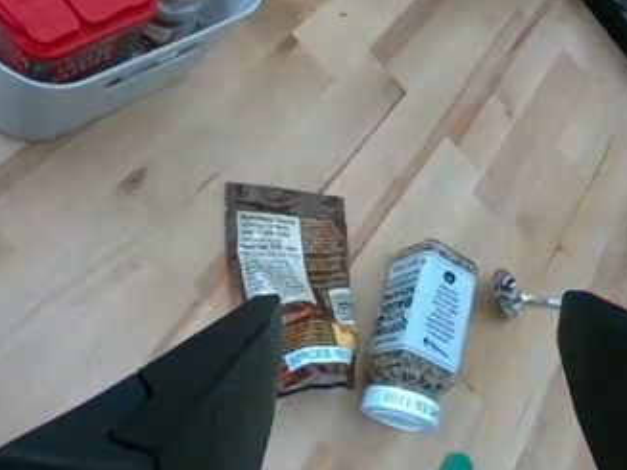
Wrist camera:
Would the brown packet seen at column 288, row 244 have to move leftward in the image to sit directly above or below the jar seen at column 415, row 353? No
After rotating the picture a whole turn, is the brown packet seen at column 288, row 244 on the left or right of the jar seen at column 415, row 353? Left
